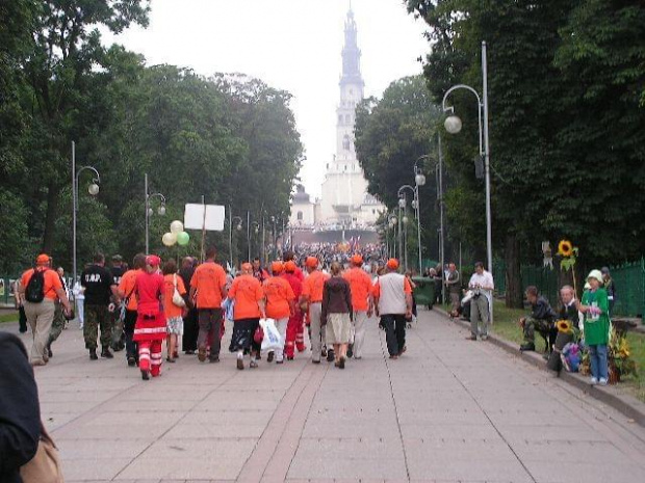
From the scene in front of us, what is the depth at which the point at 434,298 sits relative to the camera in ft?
140

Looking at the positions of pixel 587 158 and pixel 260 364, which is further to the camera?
pixel 587 158

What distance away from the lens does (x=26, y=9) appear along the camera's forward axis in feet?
101

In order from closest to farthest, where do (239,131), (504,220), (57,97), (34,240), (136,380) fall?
(136,380) < (504,220) < (57,97) < (34,240) < (239,131)

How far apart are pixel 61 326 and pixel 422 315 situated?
20.5 metres

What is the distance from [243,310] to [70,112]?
2804 centimetres

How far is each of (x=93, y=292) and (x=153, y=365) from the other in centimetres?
316

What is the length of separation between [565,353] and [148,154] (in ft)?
169

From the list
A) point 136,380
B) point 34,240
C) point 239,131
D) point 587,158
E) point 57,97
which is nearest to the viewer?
point 136,380

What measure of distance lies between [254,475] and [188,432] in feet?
7.24

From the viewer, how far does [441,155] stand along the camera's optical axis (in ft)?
153

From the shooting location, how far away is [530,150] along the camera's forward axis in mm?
29484

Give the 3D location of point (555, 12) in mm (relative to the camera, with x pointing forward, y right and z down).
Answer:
(29156, 6746, -6641)

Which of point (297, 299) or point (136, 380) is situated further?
point (297, 299)

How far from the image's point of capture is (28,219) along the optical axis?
190 ft

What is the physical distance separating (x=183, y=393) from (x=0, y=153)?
21.6 m

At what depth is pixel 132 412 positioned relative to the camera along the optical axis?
11.1m

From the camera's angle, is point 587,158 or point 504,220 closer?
point 587,158

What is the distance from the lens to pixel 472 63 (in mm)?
32312

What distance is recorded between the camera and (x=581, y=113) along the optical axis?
2850 cm

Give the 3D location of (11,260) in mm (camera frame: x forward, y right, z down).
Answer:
(49312, -15239, 919)

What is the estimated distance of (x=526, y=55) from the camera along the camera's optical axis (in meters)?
29.2

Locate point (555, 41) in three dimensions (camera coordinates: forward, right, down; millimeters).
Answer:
(29047, 6721, -5804)
